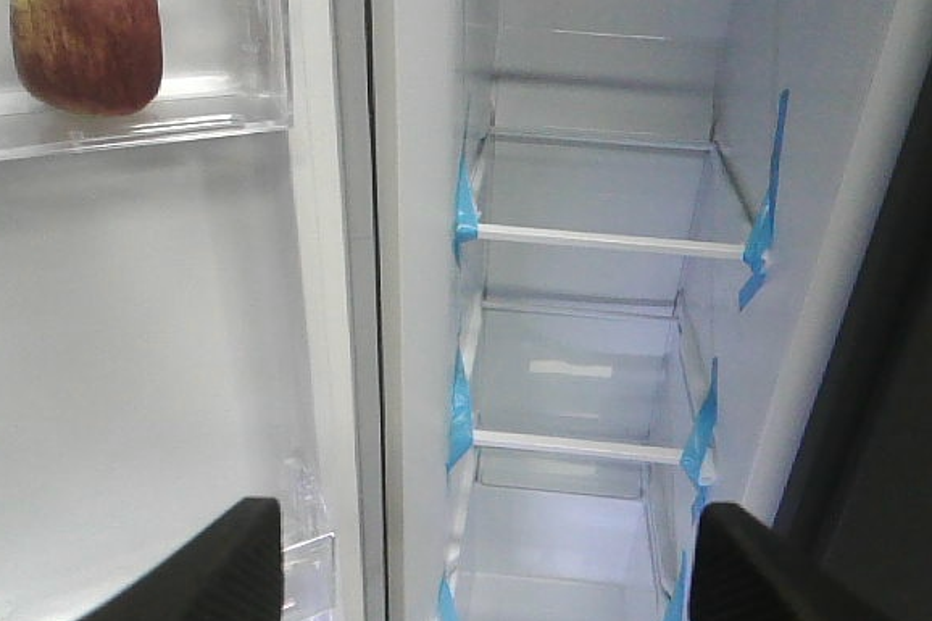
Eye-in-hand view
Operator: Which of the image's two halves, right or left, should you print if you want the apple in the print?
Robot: Left.
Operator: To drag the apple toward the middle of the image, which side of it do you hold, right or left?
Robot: Right.
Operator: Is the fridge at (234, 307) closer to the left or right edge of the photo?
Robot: Left.
